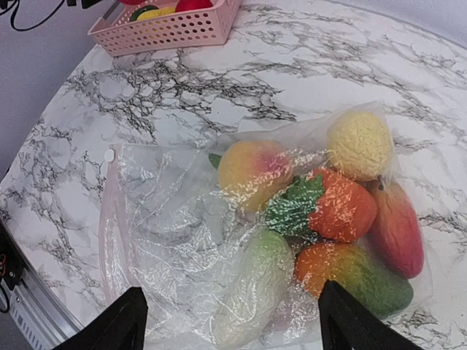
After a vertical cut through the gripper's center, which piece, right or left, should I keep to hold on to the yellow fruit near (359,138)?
right
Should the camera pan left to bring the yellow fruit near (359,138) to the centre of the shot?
no
